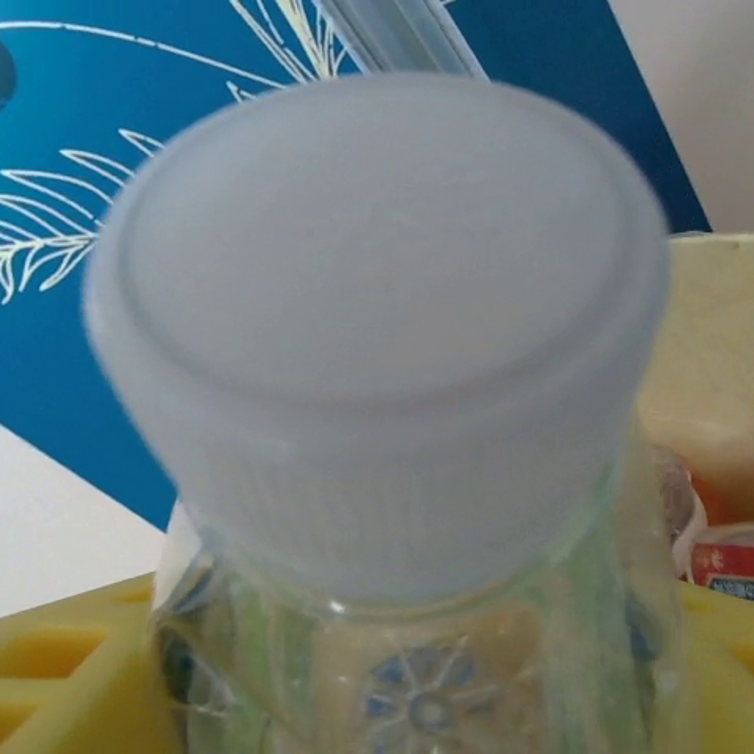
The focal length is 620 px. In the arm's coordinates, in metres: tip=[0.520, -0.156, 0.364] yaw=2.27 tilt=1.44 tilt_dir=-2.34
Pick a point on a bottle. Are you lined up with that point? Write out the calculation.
Bottle: at (379, 291)
Spot straight below the gripper: (414, 597)
Error right in the image ≈ 0.026 m (measured parallel to the ground, though from here the point appears left of the landing spot)
Error up in the image ≈ 0.006 m
Image right, in the arm's axes = (cos(yaw), sin(yaw)) = (cos(2.27), sin(2.27)) = (-0.644, 0.765)
Image up, in the arm's axes = (-sin(yaw), cos(yaw)) = (-0.765, -0.644)
Move = error right * image right + error up * image up = 0.026 * (-0.644, 0.765) + 0.006 * (-0.765, -0.644) = (-0.021, 0.016) m
Target = tip + move = (0.520, -0.156) + (-0.021, 0.016) = (0.499, -0.140) m
Length of the move = sqrt((-0.021)^2 + 0.016^2) = 0.026 m
Lined up (within 0.02 m)? 0.026 >= 0.02, so no
